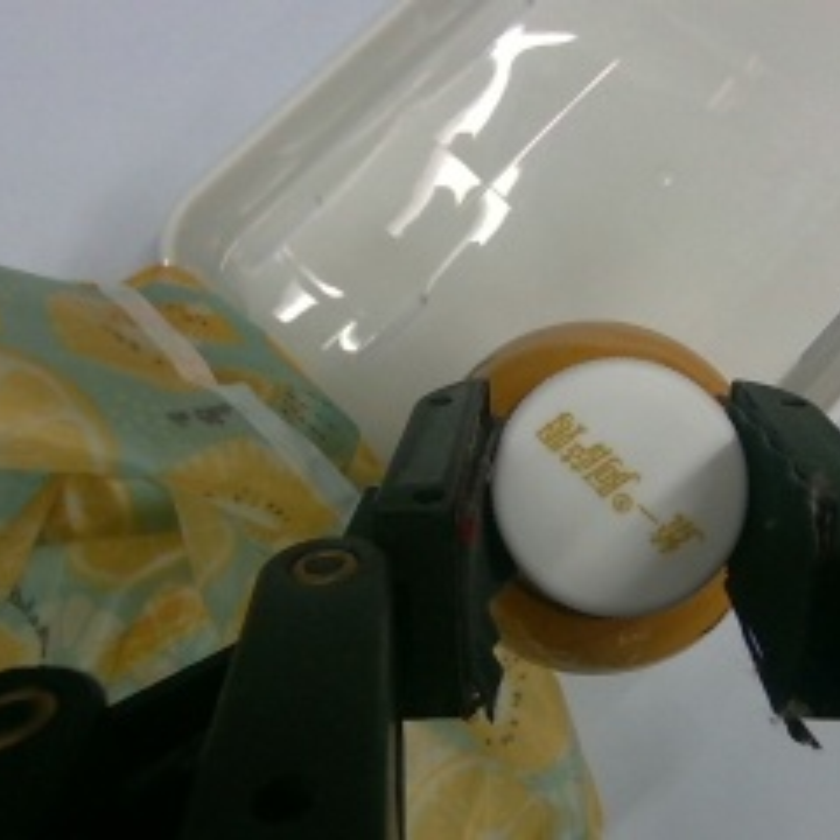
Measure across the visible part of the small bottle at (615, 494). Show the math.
Physical size ≈ 3.1 cm
Edge pixels: (496, 505), (743, 484)
Size in pixels = sqrt((743 - 496)^2 + (505 - 484)^2) = 248 px
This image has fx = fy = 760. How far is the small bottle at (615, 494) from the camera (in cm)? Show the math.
Distance from the camera = focal length * physical size / size in pixels = 760 * 3.1 / 248 = 9.5 cm
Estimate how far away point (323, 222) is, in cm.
28.5
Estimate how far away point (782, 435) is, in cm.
9.1
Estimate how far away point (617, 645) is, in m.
0.11
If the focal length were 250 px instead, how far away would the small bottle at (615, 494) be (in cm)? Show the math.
Distance from the camera = focal length * physical size / size in pixels = 250 * 3.1 / 248 = 3.1 cm
